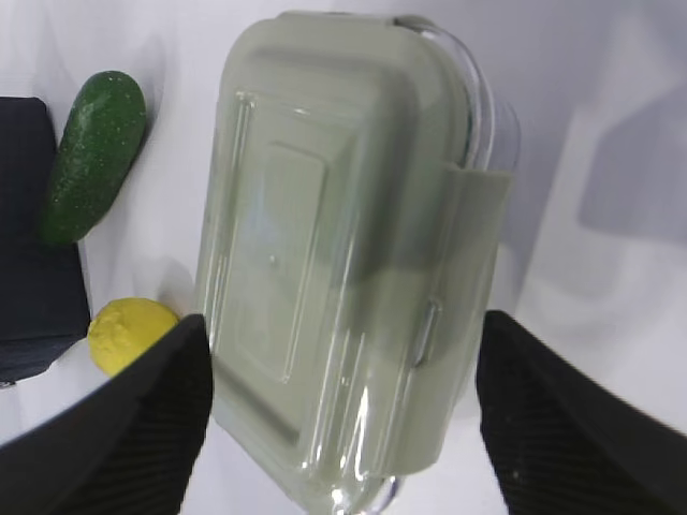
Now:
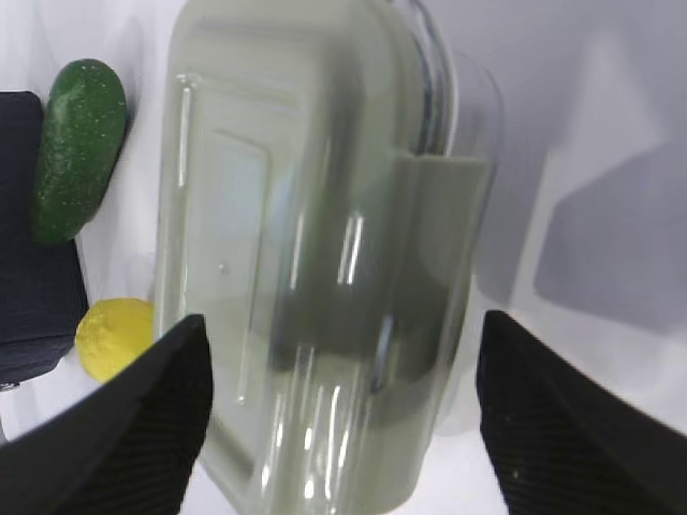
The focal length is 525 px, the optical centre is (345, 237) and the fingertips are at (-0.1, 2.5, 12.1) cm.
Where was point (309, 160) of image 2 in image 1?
[367, 171]
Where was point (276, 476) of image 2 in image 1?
[322, 442]
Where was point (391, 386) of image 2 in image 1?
[429, 362]
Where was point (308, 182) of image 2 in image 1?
[365, 189]
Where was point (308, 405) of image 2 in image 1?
[356, 379]
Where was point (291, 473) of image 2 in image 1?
[337, 439]
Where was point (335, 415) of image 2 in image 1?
[379, 388]
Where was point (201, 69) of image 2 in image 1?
[259, 89]
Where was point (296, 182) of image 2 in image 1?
[353, 189]
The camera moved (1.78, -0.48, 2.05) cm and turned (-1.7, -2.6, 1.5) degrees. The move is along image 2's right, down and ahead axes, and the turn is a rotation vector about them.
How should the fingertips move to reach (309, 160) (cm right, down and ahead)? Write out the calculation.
In image 1: (367, 171)
Lens distortion: small
With the camera's turn undone = (367, 171) rotated by (1.7, 2.6, -1.5) degrees = (389, 154)
Shift in x = 389 - 309 = 80 px
Pixels from centre = 389 - 345 = 44 px
Depth = (focal length · move right - pixels from centre · move ahead) / shift = (525 · 1.78 - 44 · 2.05) / 80 = (934.5 - 90.2) / 80 = 844.3 / 80 = 10.6 cm
Right of the camera = (x - centre x) · depth / focal length = (309 - 345) · 10.6 / 525 = -0.7 cm
Down from the camera = (y - centre y) · depth / focal length = (160 - 237) · 10.6 / 525 = -1.6 cm
From the fingertips = (right, down, depth) - fingertips = (-0.7, -1.6, 10.6) - (-0.1, 2.5, 12.1) = (-0.6, -4.1, -1.5) cm
Between the fingers? no
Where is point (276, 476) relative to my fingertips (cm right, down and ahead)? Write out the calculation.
In image 1: (322, 442)
Lens distortion: small
With the camera's turn undone = (322, 442) rotated by (1.7, 2.6, -1.5) degrees = (351, 424)
Shift in x = 351 - 276 = 75 px
Pixels from centre = 351 - 345 = 6 px
Depth = (focal length · move right - pixels from centre · move ahead) / shift = (525 · 1.78 - 6 · 2.05) / 75 = (934.5 - 12.3) / 75 = 922.2 / 75 = 12.3 cm
Right of the camera = (x - centre x) · depth / focal length = (276 - 345) · 12.3 / 525 = -1.6 cm
Down from the camera = (y - centre y) · depth / focal length = (476 - 237) · 12.3 / 525 = 5.6 cm
From the fingertips = (right, down, depth) - fingertips = (-1.6, 5.6, 12.3) - (-0.1, 2.5, 12.1) = (-1.5, 3.1, 0.2) cm
Between the fingers? no
